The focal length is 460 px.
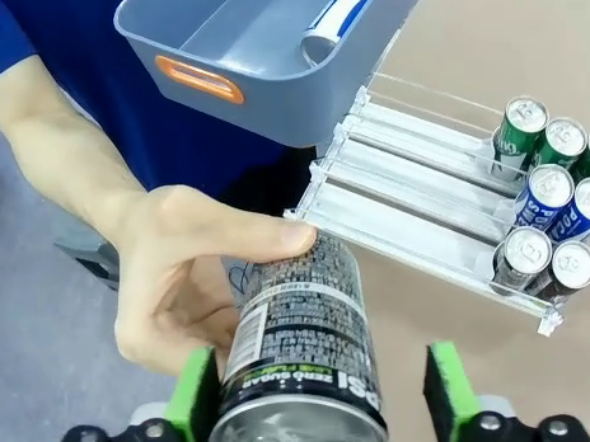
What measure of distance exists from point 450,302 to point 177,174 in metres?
0.42

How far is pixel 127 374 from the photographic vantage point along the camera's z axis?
1518 mm

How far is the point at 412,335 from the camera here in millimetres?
546

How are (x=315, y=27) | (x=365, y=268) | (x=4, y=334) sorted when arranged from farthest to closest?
(x=4, y=334) → (x=365, y=268) → (x=315, y=27)

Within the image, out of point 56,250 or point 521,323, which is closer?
point 521,323

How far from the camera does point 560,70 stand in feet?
2.09

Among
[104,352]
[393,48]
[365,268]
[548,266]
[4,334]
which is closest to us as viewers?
[548,266]

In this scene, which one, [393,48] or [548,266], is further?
[393,48]

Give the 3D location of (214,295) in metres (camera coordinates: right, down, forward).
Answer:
(-0.046, 0.042, 0.257)

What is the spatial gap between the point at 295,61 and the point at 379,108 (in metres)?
0.30

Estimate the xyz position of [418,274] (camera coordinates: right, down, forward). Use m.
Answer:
(0.159, 0.070, 0.572)

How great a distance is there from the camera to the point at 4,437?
1.49m

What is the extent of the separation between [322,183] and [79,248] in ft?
3.08

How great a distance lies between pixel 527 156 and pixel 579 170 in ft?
0.23

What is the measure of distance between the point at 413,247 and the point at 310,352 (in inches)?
19.04

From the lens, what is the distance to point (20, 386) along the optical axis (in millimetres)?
1569

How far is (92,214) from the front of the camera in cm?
27.6

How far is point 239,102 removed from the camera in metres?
0.34

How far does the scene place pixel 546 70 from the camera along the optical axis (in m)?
0.64

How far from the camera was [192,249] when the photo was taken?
0.20 m

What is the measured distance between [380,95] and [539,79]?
0.871 feet

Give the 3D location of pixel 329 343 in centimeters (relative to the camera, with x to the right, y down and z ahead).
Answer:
(1.0, 3.5, 12.6)

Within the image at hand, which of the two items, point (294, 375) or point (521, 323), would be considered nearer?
point (294, 375)
